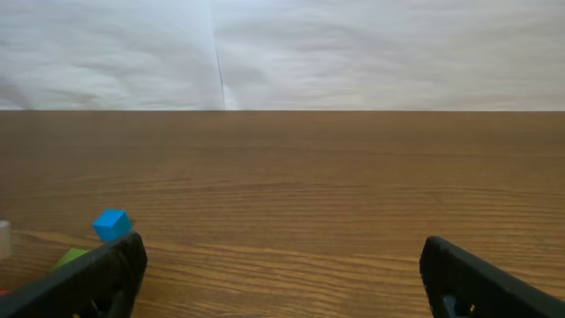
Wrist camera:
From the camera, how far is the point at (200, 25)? about 56.7 centimeters
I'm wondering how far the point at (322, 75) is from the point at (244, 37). about 17.3 centimeters
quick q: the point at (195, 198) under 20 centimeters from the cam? no
